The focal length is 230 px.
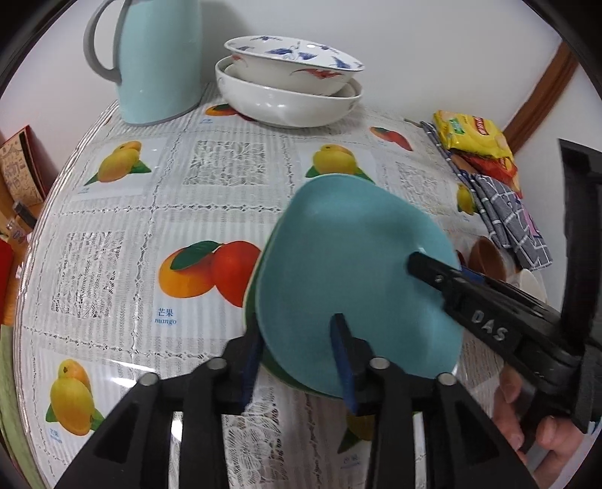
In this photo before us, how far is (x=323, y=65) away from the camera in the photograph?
0.844ft

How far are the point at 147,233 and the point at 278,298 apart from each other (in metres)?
0.127

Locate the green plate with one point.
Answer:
(253, 289)

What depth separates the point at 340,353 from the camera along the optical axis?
90mm

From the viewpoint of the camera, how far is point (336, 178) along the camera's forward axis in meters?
0.150

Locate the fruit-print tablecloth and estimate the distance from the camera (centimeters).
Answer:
(211, 180), 19.7 centimeters

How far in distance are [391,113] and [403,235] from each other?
0.381 m

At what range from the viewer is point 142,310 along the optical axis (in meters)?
0.137

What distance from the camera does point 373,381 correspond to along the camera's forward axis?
0.236 ft

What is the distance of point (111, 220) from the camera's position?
156 millimetres

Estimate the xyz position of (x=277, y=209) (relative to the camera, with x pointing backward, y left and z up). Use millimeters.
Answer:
(-198, 17, 46)

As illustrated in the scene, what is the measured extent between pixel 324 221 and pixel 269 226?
5.6 centimetres

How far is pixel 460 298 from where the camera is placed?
9.0 centimetres

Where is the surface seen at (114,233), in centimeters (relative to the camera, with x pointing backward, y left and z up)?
(-15.3, 15.7, 2.4)

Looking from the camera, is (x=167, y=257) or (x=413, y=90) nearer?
(x=167, y=257)

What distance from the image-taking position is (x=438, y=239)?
0.519 feet

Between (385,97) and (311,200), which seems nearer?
(311,200)

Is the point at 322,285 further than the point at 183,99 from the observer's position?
No

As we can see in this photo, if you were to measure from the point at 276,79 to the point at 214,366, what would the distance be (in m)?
0.258
